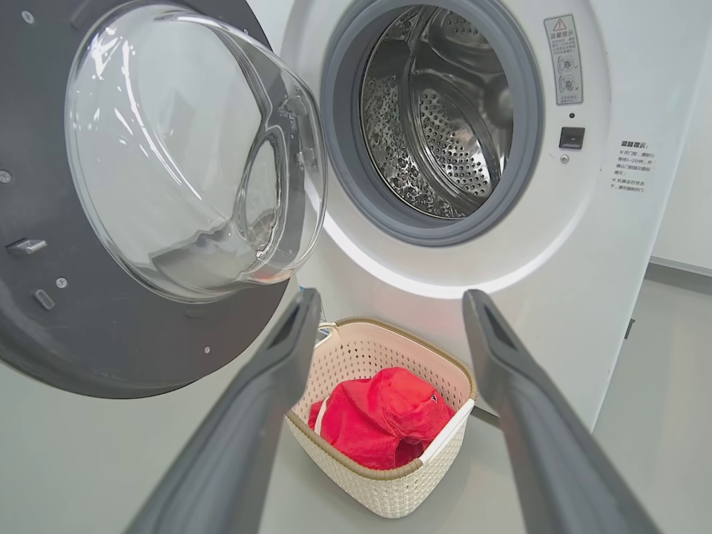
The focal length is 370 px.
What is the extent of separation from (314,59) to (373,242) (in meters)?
0.220

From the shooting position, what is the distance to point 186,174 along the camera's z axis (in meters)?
0.276

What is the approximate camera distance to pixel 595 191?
0.988 feet

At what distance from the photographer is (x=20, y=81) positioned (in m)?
0.203

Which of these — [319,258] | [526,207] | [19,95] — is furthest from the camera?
[319,258]

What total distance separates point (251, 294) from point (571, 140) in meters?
0.321

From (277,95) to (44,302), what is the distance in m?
0.237

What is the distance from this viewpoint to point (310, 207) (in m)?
0.382

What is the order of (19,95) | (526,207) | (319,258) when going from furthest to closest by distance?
(319,258), (526,207), (19,95)

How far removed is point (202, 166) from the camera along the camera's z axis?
0.936 ft

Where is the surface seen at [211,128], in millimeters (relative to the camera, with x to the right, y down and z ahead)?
(-109, -104, 289)

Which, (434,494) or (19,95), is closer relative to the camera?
(19,95)

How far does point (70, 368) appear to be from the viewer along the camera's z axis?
0.725ft

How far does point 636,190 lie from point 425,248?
0.741 feet

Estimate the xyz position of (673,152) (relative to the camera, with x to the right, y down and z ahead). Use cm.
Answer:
(23.9, -8.7, 26.1)

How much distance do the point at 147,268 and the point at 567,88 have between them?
347mm

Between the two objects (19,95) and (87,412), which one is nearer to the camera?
(19,95)

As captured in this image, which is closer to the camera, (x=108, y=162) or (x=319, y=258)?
(x=108, y=162)

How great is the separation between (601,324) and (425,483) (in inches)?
9.75

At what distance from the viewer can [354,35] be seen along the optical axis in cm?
37.7

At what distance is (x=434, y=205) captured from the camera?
43.7cm

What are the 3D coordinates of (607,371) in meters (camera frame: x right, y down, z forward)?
(0.267, 0.110, 0.360)

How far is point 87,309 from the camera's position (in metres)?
0.231
